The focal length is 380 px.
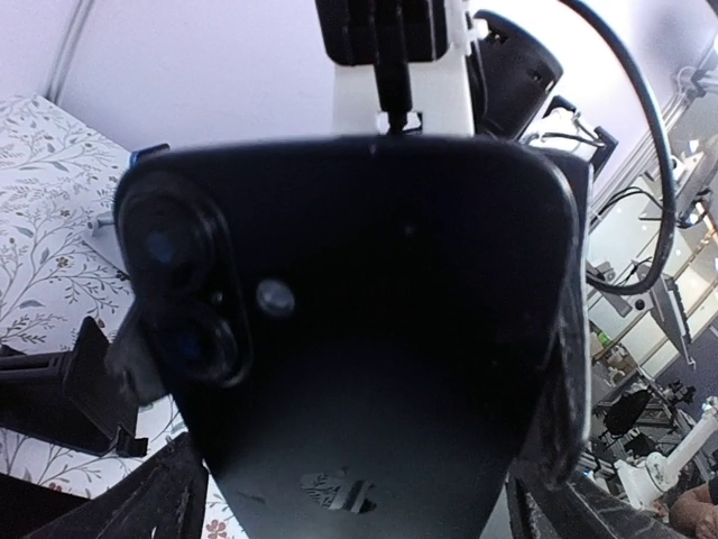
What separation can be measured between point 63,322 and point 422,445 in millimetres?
372

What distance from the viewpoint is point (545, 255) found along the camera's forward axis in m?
0.04

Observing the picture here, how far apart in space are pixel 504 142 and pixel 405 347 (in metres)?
0.03

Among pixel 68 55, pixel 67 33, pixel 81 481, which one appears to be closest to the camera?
pixel 81 481

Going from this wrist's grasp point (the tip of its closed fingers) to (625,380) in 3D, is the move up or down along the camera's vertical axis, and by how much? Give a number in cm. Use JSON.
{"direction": "down", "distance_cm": 108.7}

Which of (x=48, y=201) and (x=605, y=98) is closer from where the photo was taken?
(x=48, y=201)

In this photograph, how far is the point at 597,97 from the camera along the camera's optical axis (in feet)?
1.77

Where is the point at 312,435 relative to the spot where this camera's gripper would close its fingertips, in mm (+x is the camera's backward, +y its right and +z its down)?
(28, -8, -20)

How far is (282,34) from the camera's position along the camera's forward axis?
530 mm

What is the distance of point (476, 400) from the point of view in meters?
0.06

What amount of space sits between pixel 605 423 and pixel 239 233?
3551 mm

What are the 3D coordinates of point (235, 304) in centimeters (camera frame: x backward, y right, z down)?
(-5.5, -1.8, 0.6)

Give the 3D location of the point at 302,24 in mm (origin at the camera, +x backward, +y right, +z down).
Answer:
(-522, -84, -379)

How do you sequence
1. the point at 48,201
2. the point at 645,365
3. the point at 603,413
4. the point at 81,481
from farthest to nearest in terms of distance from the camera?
the point at 645,365 > the point at 603,413 > the point at 48,201 > the point at 81,481

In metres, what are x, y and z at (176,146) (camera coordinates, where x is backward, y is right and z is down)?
(-0.620, -0.323, -0.212)

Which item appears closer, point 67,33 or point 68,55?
point 67,33

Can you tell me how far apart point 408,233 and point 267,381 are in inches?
1.37

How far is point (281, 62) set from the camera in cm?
55.2

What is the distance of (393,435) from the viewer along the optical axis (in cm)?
6.2

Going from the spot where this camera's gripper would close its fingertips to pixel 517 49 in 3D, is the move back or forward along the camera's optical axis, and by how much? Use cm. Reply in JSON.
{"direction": "forward", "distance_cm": 5.5}

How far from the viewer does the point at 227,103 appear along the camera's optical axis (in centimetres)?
58.5

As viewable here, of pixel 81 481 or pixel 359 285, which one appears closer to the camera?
pixel 359 285

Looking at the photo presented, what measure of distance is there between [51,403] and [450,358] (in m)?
0.30

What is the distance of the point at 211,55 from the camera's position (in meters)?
0.55

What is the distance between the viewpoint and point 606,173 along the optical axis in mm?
604

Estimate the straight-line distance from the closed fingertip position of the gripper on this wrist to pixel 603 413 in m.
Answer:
3.74

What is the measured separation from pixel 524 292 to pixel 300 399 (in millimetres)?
40
